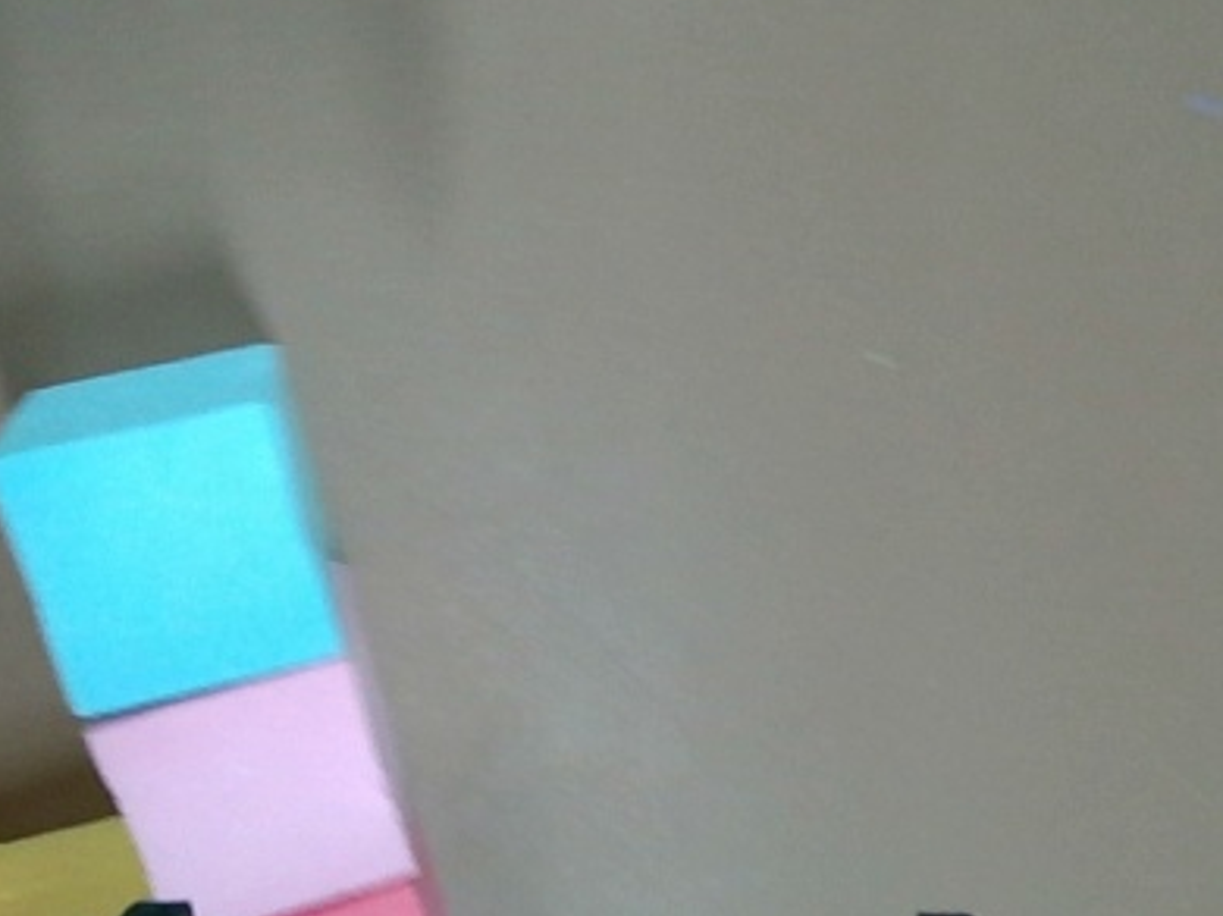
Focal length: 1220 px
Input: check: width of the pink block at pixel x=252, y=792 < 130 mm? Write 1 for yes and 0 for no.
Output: 1
